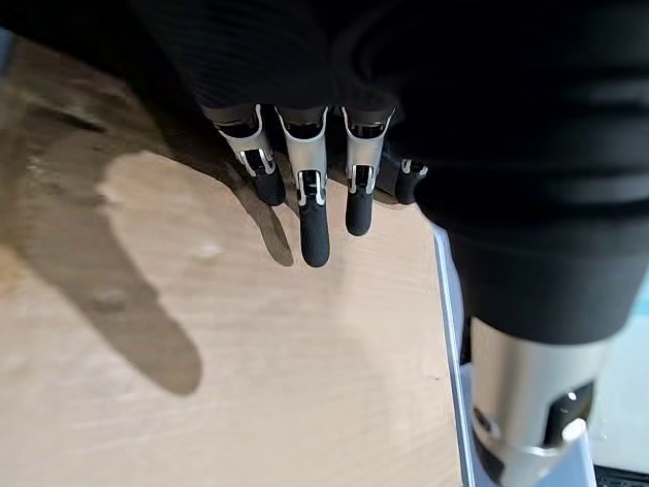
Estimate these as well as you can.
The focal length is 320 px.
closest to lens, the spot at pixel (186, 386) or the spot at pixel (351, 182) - The spot at pixel (186, 386)
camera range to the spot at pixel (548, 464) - 68 millimeters
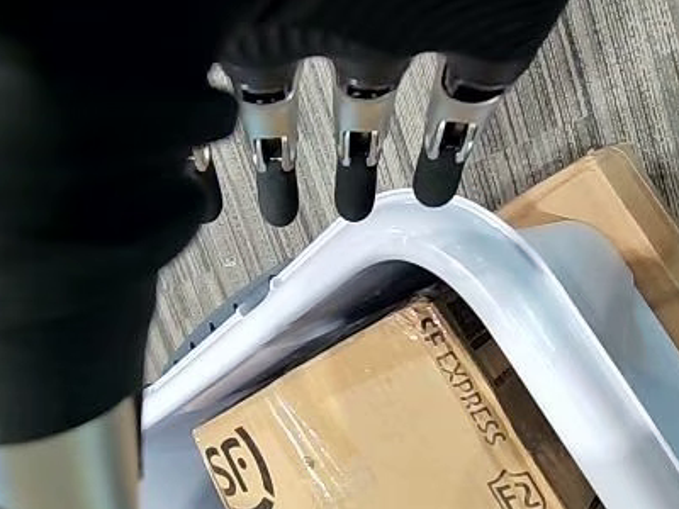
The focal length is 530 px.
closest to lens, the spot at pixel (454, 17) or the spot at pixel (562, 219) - The spot at pixel (454, 17)
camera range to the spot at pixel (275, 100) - 136 millimeters
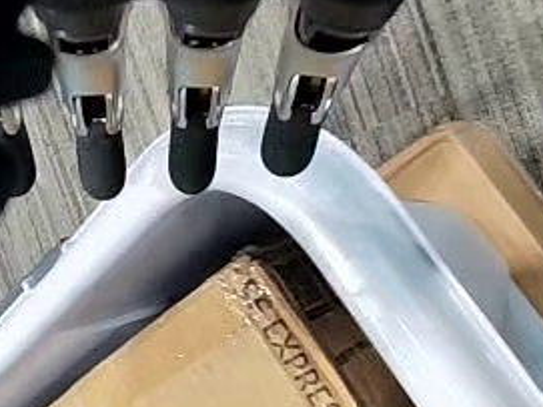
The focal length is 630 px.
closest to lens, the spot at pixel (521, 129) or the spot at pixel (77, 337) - The spot at pixel (77, 337)
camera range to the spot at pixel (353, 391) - 261 millimeters
